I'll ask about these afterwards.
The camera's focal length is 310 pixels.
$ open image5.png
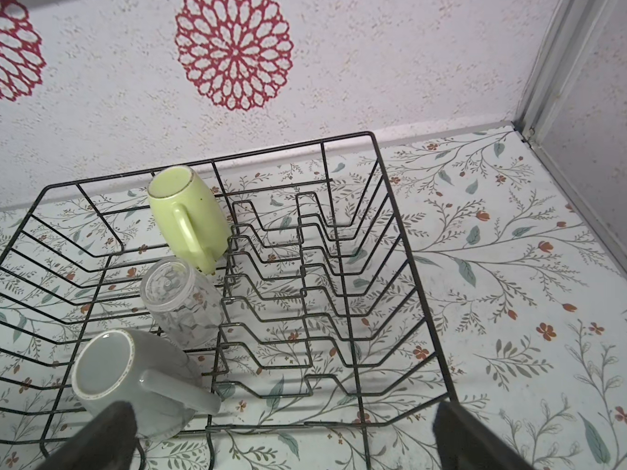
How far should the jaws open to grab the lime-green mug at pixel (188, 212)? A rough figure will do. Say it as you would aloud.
seventy-six millimetres
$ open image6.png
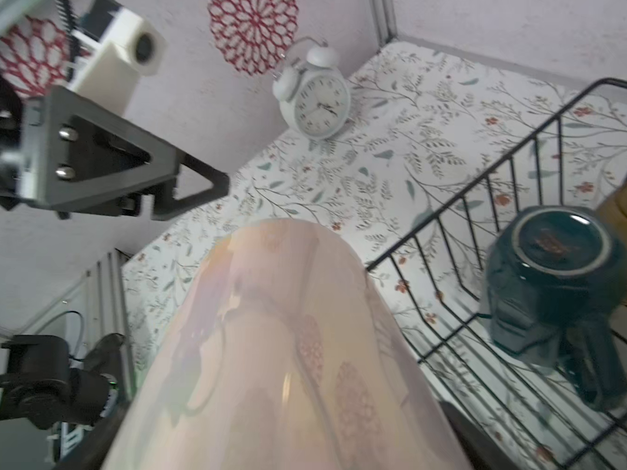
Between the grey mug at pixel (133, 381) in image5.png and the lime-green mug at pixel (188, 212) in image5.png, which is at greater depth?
the lime-green mug
